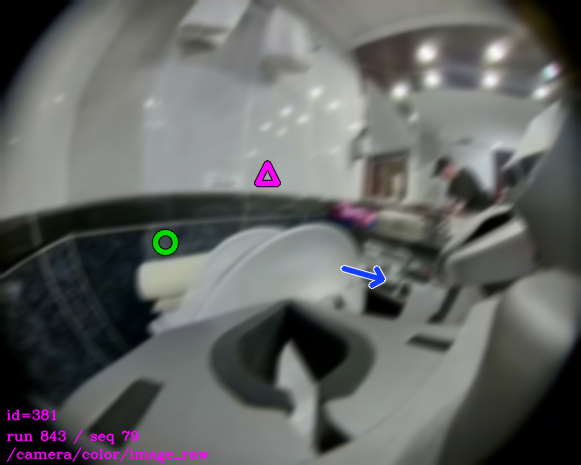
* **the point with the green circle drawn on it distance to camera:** 25.5 cm.
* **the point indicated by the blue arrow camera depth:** 40.2 cm.
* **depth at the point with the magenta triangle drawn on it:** 37.3 cm.
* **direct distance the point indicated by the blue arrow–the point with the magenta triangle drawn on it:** 50.7 cm.
